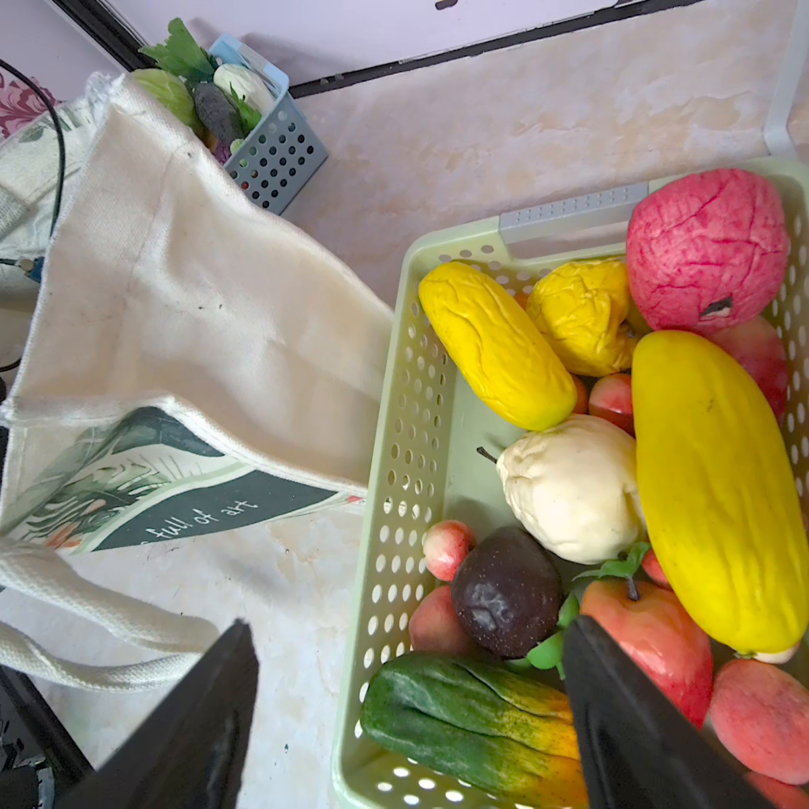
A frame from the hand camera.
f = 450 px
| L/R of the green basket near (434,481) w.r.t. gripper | Right |
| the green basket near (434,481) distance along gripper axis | 19cm |
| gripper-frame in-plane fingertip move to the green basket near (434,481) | Right: 2cm, then down: 11cm |
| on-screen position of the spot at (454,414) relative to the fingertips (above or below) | Above |
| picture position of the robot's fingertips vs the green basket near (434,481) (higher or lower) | Lower |
